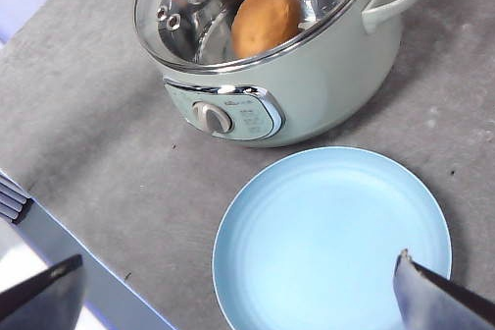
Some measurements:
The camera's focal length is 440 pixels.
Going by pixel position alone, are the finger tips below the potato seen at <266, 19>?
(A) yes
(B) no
(A) yes
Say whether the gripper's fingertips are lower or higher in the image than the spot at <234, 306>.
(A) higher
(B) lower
(A) higher
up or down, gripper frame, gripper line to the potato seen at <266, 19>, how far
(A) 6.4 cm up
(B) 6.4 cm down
(A) 6.4 cm up
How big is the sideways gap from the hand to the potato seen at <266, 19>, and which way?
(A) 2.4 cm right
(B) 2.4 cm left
(A) 2.4 cm right
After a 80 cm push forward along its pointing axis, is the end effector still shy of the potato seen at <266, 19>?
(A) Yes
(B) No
(B) No
